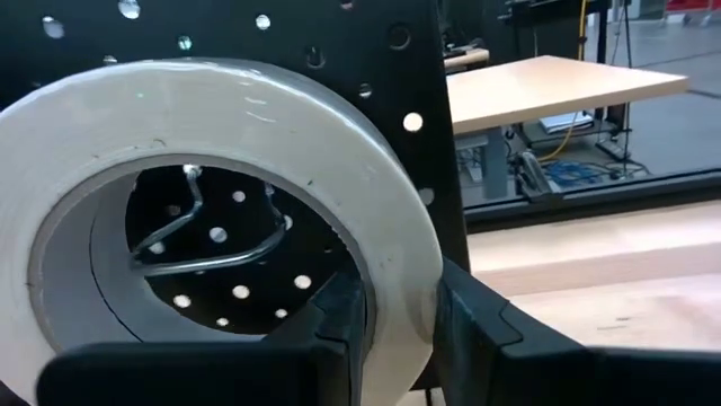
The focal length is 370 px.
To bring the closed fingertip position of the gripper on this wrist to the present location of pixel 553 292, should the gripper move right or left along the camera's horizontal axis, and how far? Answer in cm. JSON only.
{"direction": "right", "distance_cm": 10.8}

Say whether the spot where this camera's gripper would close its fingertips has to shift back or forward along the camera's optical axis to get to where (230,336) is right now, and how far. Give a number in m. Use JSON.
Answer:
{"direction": "forward", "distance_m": 0.026}

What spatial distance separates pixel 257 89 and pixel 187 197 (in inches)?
2.61

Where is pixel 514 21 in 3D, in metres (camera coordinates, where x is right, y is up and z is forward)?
(0.987, 1.187, 2.342)

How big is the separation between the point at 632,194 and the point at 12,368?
357 millimetres

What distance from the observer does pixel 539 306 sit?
0.217 metres

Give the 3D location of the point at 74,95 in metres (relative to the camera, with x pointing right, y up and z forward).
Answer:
(-0.055, 0.021, 0.069)

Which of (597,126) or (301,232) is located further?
(597,126)

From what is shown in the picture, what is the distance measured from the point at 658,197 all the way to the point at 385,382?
29.4 cm

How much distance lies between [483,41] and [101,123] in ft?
9.153

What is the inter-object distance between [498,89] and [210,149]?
39.24 inches

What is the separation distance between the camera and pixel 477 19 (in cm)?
245.7

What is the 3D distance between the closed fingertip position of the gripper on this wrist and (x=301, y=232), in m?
0.037

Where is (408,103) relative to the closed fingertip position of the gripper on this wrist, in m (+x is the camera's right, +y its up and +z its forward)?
(0.004, 0.051, 0.005)

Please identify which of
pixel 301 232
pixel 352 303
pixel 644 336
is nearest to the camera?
pixel 352 303

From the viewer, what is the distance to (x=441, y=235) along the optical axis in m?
0.128

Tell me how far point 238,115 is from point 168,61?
0.64 inches

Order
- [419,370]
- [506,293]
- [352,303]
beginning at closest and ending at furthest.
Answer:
[352,303]
[419,370]
[506,293]

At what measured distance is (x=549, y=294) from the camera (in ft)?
0.733

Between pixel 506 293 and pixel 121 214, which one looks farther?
pixel 506 293

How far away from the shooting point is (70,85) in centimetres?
6.9

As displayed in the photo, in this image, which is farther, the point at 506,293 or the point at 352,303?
the point at 506,293

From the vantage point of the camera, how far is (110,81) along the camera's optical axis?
0.227 ft

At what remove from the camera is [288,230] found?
125mm

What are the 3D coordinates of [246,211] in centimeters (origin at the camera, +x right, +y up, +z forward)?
(-4.0, -0.2, 12.5)

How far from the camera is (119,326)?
11.3cm

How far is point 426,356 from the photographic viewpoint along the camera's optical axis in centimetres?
9.6
